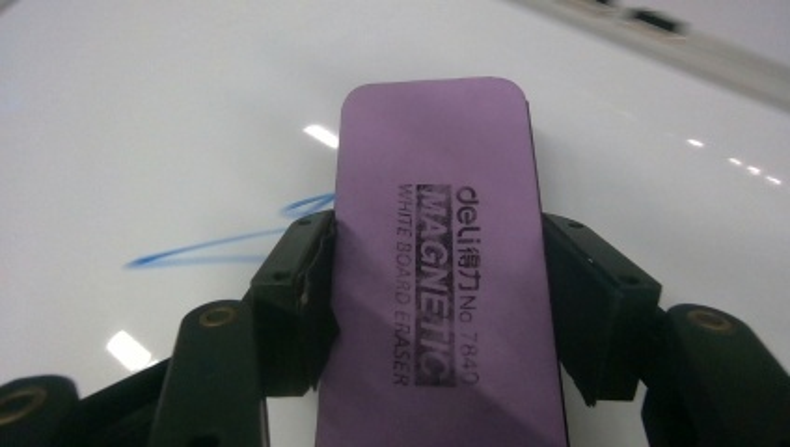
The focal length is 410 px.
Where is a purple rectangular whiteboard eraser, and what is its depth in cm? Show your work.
Pixel: (440, 377)
Edge pixels: (336, 262), (543, 262)
Apparent size = 543 − 336 = 207 px
Physical size ≈ 4.2 cm
Depth = focal length × physical size ÷ apparent size = 410 × 4.2 ÷ 207 = 8.3 cm
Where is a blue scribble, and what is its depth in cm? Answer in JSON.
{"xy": [166, 256], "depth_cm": 13.0}
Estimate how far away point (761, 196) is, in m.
0.12
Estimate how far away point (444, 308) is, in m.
0.08
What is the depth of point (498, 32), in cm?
15.2
